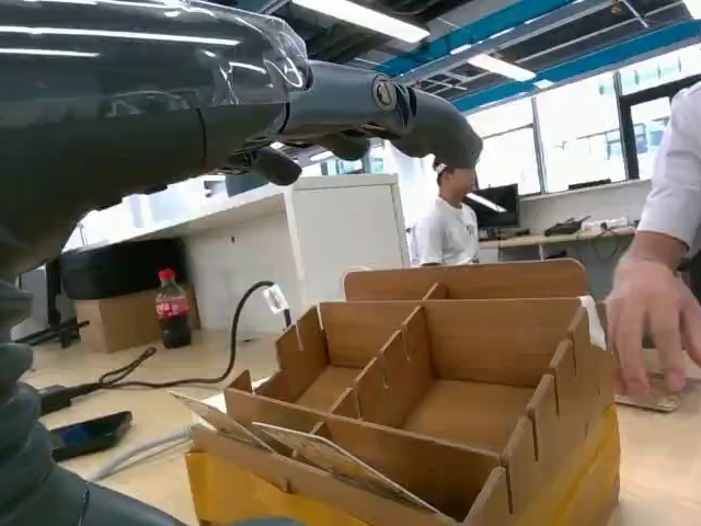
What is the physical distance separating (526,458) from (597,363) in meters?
0.083

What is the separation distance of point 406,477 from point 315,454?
0.134 feet

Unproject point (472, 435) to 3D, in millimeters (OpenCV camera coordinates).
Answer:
(63, 89, 241)

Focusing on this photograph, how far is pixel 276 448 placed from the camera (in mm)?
230

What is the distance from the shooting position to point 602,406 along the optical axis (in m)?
0.239

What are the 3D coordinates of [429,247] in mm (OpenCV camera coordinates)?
(382, -76, 2265)

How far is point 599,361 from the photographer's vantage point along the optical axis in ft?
0.767

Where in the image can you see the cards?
(307, 448)

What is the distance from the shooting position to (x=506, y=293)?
27.8cm

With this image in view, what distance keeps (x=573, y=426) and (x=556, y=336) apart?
0.048 metres

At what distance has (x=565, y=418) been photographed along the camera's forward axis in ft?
0.662

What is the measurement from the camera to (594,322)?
0.230 m

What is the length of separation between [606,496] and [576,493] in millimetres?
45

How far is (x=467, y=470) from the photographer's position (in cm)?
17.8

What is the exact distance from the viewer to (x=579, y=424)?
21.4 cm
